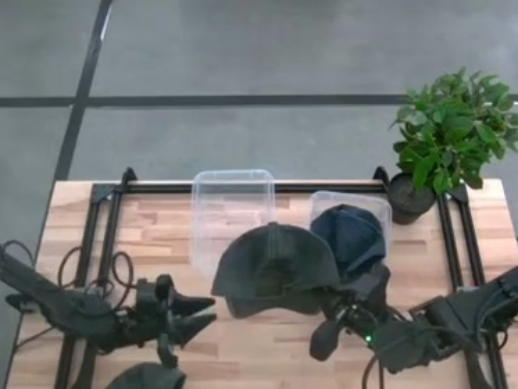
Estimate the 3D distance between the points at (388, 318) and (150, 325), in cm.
38.4
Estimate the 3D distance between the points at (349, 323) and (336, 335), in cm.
4.2
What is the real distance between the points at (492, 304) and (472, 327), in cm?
4.5
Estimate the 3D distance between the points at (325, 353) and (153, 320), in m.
0.29
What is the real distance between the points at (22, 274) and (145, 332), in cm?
22.3
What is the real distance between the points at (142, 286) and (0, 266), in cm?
23.0
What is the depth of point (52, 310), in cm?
74.7
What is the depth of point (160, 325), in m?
0.75
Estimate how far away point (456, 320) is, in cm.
62.6
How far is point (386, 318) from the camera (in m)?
0.66
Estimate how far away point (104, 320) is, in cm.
69.0
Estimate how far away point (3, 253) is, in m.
0.72
